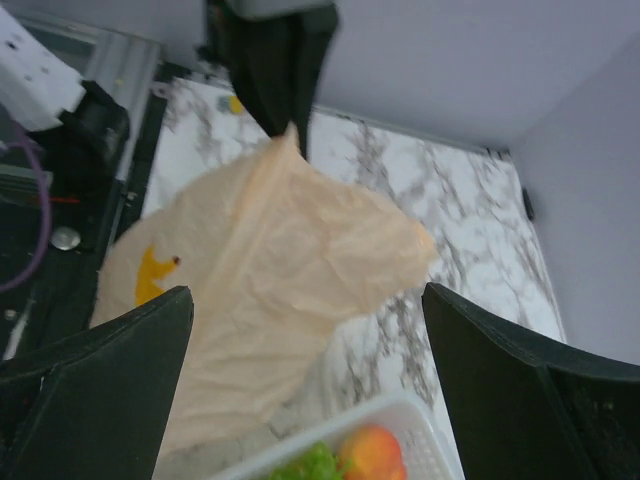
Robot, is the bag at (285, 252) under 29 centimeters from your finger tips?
yes
